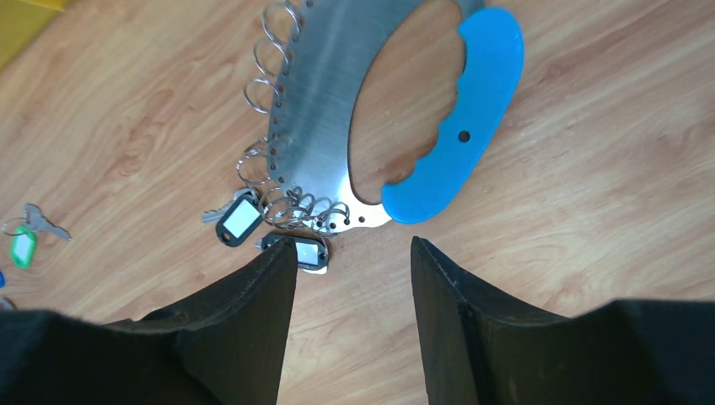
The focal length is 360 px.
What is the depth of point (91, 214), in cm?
29.1
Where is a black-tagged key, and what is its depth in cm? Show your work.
Location: (239, 223)
Edge pixels: (228, 210), (251, 233)
Size in the image = √((251 - 228)² + (233 - 210)²) = 33 px
Physical size ≈ 2.2 cm
Depth = focal length · physical size / size in the image = 360 · 2.2 / 33 = 24.0 cm
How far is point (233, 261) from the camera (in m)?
0.26
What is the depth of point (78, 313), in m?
0.33
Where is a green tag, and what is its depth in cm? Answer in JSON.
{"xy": [23, 240], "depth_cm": 32.1}
